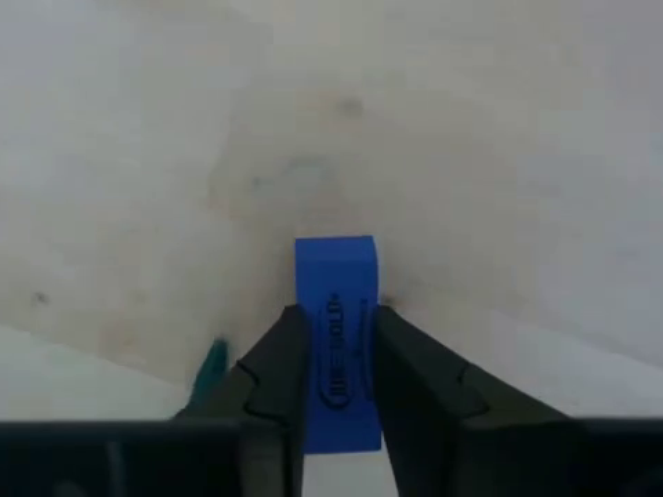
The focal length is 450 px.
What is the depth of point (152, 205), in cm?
11.5
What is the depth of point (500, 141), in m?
0.116
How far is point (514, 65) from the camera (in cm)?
11.4
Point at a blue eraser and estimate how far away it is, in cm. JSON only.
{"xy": [336, 276], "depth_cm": 10.1}
